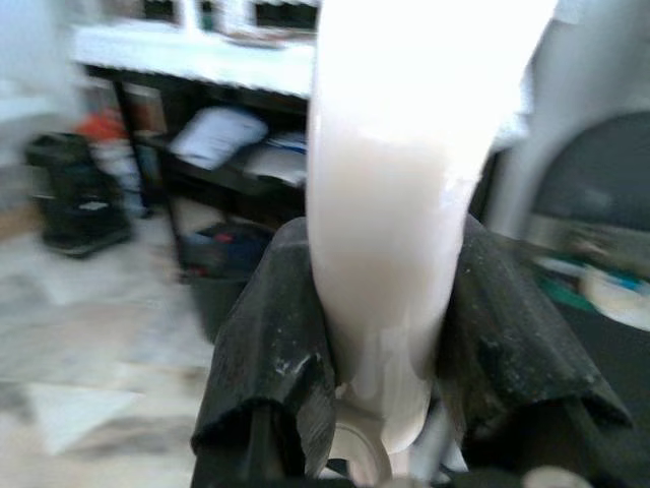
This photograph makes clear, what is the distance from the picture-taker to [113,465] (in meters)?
0.858

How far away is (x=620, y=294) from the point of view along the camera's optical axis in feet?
3.169

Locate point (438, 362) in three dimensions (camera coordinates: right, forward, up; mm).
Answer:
(19, 68, -21)

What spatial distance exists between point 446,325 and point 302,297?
23mm

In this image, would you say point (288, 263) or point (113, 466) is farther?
point (113, 466)

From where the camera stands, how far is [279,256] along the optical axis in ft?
0.210

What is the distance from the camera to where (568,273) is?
103.8 cm

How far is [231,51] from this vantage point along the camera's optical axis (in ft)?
3.236

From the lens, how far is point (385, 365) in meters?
0.066

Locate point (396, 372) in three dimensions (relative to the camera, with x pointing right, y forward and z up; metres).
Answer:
(0.011, 0.067, -0.022)

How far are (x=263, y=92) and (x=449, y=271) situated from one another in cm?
99.1

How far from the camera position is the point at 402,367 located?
6.6 cm

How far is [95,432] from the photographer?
0.911m

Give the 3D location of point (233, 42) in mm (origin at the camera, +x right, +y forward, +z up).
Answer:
(-228, 1001, 477)

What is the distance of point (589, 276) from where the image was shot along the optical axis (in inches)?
39.94

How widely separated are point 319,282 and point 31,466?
3.629 ft

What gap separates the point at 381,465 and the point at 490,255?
4.4 cm

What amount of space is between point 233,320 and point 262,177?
931mm

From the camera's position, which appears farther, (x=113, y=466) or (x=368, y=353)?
(x=113, y=466)

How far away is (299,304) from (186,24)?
130.5cm

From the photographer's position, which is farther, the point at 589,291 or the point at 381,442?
the point at 589,291
